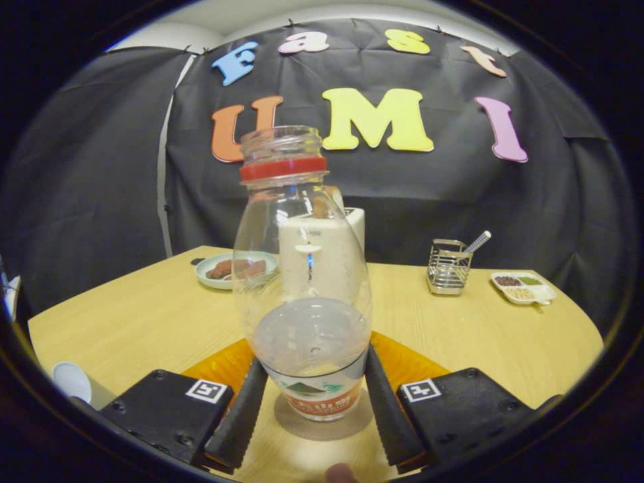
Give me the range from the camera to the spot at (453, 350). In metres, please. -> 0.213 metres
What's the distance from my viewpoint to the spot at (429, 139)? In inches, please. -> 21.0 inches
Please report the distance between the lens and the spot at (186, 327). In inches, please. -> 11.0 inches
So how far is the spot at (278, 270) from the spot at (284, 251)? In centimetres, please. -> 0.8 centimetres
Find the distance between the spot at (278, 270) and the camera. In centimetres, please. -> 8.0 centimetres
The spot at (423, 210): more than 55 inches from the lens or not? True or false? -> false
